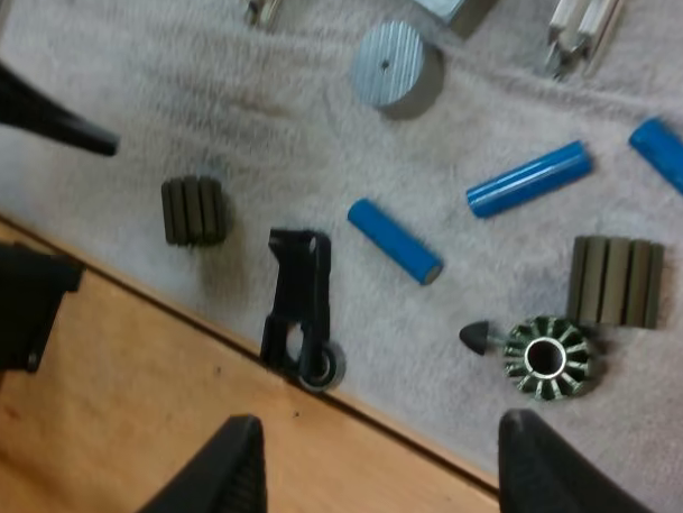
1. Depth of the point at 319,190 from the viewer?
Roughly 44 centimetres.
2. Depth of the point at 415,126 from the viewer?
Roughly 41 centimetres.
3. Depth of the point at 656,298 from the viewer?
Roughly 32 centimetres.
4. Depth of the point at 524,314 from the viewer?
Roughly 36 centimetres.
5. Depth of the point at 293,286 from the viewer?
Roughly 43 centimetres.
6. Depth of the point at 243,333 from the viewer?
Roughly 46 centimetres.
7. Find the distance between the point at 169,421 and the camera.
About 48 centimetres.
8. Estimate the true distance between the point at 169,421 and the point at 243,333.
About 9 centimetres.
